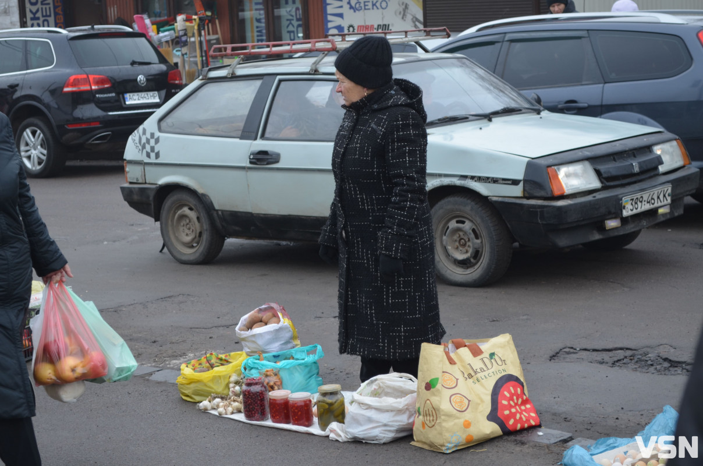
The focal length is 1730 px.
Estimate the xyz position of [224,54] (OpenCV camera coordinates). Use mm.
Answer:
(-1057, -1490, 14470)

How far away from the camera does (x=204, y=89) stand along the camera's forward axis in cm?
1462

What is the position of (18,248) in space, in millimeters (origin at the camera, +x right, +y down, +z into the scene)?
(-1254, 58, 6533)

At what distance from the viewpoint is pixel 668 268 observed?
13.0 meters

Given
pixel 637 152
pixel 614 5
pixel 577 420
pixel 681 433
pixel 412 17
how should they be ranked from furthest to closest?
pixel 412 17 → pixel 614 5 → pixel 637 152 → pixel 577 420 → pixel 681 433

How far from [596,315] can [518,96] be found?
363cm

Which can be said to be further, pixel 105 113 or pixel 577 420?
pixel 105 113

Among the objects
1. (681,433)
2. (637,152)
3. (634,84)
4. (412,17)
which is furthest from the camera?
(412,17)

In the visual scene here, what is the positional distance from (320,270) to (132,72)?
11.6m

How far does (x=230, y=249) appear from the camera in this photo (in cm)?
1625

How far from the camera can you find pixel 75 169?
27514 mm

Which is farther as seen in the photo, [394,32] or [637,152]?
[394,32]

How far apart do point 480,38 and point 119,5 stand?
25692mm

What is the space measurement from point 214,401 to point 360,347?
1.14 metres

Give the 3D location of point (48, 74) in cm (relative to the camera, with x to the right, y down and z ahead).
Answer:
(-431, -225, 2466)

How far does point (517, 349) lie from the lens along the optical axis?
9856 mm

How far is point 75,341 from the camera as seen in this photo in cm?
719

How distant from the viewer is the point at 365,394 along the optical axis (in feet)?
25.5

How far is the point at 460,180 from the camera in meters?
12.0

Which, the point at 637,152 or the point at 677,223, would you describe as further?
the point at 677,223

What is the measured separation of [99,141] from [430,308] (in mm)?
17276

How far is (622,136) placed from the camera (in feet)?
40.9

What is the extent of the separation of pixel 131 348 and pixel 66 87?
1382 centimetres
